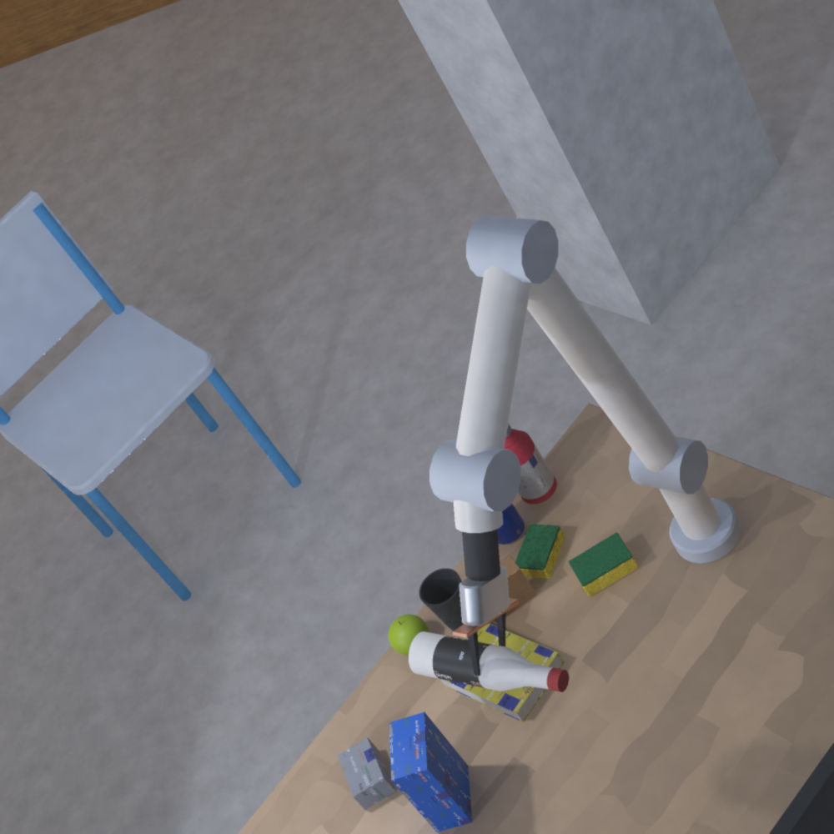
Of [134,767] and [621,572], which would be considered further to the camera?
[134,767]

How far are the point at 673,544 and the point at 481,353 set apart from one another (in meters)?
0.673

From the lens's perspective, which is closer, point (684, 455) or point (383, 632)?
point (684, 455)

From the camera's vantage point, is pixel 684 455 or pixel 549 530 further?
pixel 549 530

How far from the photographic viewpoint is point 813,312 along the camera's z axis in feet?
13.245

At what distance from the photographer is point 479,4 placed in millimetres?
3607

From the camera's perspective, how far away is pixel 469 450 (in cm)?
237.1

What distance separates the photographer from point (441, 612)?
2.922m

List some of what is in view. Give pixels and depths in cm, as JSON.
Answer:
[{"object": "bottle", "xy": [492, 665], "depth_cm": 244.1}]

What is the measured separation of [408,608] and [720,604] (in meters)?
1.294

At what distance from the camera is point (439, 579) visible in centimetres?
296.3

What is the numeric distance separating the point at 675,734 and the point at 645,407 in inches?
19.30

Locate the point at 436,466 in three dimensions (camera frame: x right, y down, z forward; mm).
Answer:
(26, 66, 2392)

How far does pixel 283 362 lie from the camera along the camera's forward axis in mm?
4729

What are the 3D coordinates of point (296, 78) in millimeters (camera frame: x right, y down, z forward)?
(-372, -1043, 5585)

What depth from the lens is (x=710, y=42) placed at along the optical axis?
4071 mm

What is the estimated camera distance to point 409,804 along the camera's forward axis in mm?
2812

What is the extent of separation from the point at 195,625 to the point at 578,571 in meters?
1.558
